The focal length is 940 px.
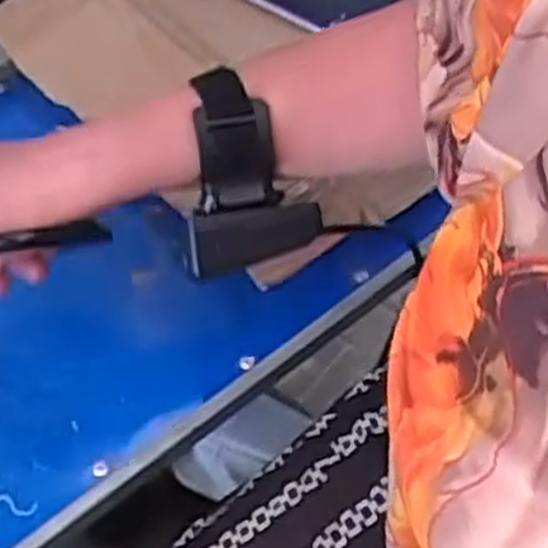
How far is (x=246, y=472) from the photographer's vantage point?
96.3cm

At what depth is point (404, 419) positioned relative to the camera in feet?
1.04

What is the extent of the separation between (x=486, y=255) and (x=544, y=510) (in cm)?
7.6

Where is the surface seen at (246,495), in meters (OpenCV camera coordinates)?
(-0.015, 0.120, 0.515)

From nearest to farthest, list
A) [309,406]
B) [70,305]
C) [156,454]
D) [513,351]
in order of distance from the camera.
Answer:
[513,351] → [156,454] → [70,305] → [309,406]

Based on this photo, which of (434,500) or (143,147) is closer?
(434,500)

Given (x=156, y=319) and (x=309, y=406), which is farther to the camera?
(x=309, y=406)

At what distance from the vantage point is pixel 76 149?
0.45 m

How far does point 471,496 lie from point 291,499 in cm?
22.0

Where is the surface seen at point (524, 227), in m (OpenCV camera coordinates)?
(0.072, -0.013, 0.265)

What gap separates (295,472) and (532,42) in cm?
29.0

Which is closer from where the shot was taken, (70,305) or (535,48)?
(535,48)

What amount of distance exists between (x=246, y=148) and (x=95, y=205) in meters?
0.08

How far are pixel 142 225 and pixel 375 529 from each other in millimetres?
230

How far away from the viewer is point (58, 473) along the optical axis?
1.652 feet

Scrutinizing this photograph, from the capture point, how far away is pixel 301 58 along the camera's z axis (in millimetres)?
456

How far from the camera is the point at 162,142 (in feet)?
1.48

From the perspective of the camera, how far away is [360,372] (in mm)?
942

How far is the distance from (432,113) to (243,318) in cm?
28.4

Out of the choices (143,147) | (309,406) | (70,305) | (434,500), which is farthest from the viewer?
(309,406)

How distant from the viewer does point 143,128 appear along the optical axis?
450 mm

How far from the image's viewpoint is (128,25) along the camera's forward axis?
65.7cm

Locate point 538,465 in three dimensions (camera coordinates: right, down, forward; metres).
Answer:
(0.076, 0.055, 0.267)
